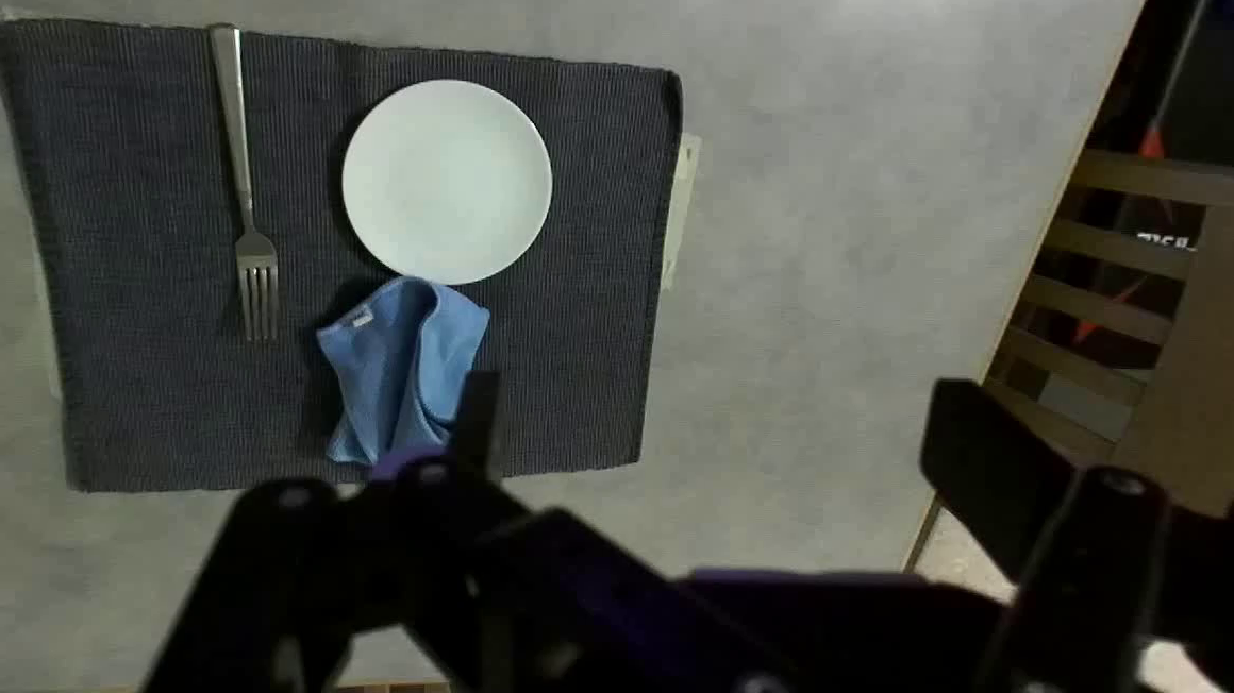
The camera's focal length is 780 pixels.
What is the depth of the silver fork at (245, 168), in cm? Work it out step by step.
Real span ≈ 20.9 cm
Edge pixels: (230, 25), (265, 340)
Apparent span = √((265 − 230)² + (340 − 25)²) = 317 px
Depth = focal length × real span ÷ apparent span = 780 × 20.9 ÷ 317 = 51.4 cm
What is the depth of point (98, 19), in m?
0.456
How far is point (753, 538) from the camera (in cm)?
73.7
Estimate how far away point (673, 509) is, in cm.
70.3
